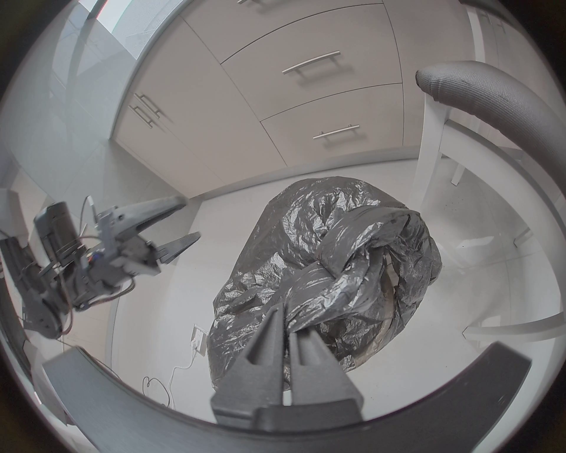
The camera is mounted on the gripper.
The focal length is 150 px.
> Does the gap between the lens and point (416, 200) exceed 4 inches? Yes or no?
Yes
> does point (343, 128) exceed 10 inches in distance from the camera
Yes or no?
Yes
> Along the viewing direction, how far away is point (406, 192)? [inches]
Around 17.8 inches
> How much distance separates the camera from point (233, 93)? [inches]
Around 14.3 inches
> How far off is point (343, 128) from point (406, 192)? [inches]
Around 12.6 inches
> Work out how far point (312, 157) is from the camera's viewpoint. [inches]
Around 21.9 inches
